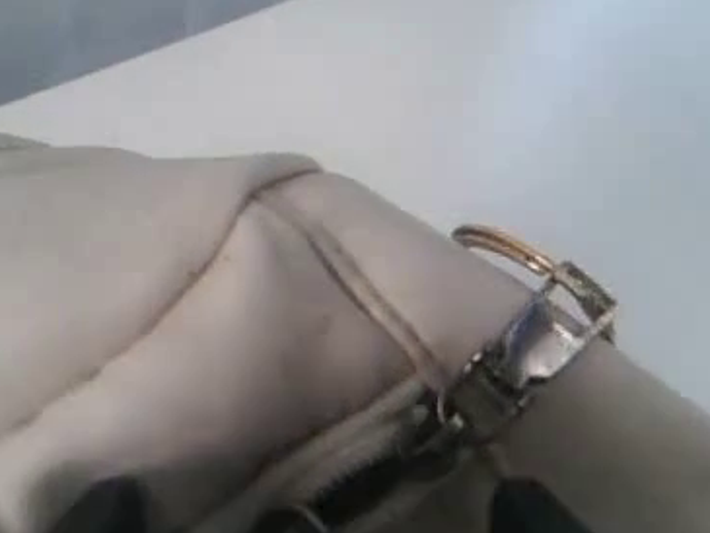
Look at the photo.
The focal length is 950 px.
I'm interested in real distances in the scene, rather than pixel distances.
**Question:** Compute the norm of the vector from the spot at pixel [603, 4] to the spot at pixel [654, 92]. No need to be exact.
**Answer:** about 7 cm

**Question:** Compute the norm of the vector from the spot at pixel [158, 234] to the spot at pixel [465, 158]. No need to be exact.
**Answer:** about 33 cm

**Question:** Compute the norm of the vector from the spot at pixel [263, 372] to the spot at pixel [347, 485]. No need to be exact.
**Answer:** about 2 cm

